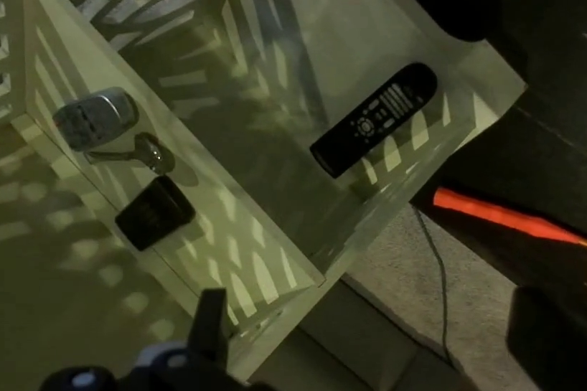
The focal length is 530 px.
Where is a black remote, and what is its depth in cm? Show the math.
Location: (376, 118)
Opposite edges: (362, 102), (389, 134)
Size in the image = √((389 − 362)² + (134 − 102)²) = 42 px
Actual size ≈ 5.3 cm
Depth = focal length × actual size / size in the image = 530 × 5.3 / 42 = 66.9 cm
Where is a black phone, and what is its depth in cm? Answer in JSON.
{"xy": [155, 212], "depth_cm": 52.8}
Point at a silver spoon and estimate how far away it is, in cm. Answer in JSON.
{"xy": [151, 153], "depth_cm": 48.1}
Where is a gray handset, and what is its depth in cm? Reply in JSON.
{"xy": [96, 118], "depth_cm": 47.6}
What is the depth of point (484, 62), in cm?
62.0
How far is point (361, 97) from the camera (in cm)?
70.1
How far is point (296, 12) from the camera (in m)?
0.686
